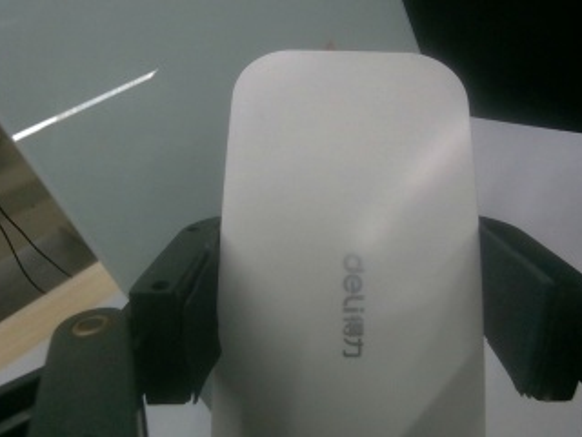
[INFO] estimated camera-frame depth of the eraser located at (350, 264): 3.4in.
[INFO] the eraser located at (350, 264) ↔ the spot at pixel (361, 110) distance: 1.5in.
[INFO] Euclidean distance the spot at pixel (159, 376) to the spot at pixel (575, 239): 15.7in.
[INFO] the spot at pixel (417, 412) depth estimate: 3.2in.
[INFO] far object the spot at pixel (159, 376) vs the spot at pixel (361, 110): The spot at pixel (361, 110).
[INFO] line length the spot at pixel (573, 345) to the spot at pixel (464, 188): 1.5in.
